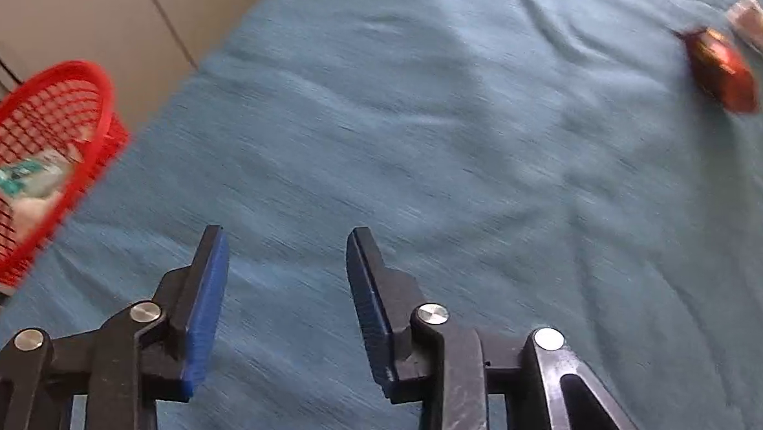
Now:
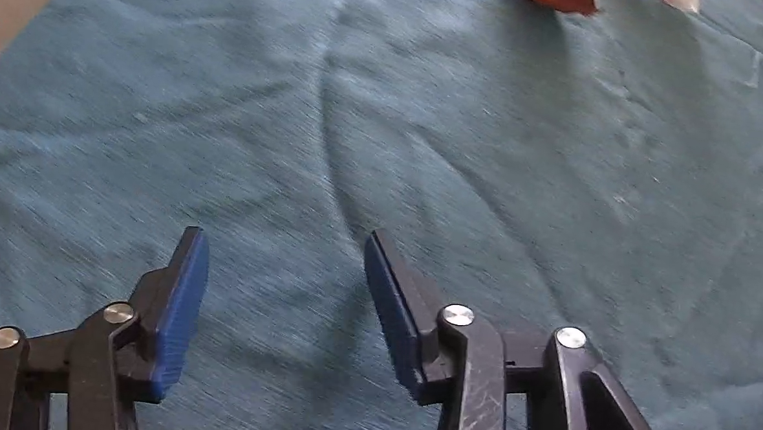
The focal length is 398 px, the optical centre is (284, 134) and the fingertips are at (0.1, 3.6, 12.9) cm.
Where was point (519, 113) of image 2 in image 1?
[708, 221]
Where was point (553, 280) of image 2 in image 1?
[726, 375]
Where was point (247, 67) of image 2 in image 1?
[494, 187]
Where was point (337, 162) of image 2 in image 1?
[594, 297]
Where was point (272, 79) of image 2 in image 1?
[523, 203]
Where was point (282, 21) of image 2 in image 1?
[513, 126]
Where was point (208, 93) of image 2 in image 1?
[459, 219]
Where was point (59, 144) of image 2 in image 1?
[273, 274]
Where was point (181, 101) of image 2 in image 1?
[430, 228]
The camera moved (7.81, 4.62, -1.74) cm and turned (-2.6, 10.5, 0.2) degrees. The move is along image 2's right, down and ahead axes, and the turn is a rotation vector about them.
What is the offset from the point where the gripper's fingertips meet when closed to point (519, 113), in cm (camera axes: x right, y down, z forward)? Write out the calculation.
Same point in image 1: (708, 221)
Lens distortion: too large to triangulate
Depth ~ 15.4 cm
Right of the camera ~ 10.4 cm
Down from the camera ~ -1.0 cm
Offset = (right, down, depth) - fingertips = (10.4, -1.0, 15.4) - (0.1, 3.6, 12.9) = (10.3, -4.6, 2.5) cm
Between the fingers? no
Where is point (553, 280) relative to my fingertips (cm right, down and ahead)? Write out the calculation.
Same point in image 1: (726, 375)
Lens distortion: too large to triangulate
Depth ~ 11.3 cm
Right of the camera ~ 9.8 cm
Down from the camera ~ 5.3 cm
Offset = (right, down, depth) - fingertips = (9.8, 5.3, 11.3) - (0.1, 3.6, 12.9) = (9.7, 1.7, -1.6) cm
Between the fingers? no
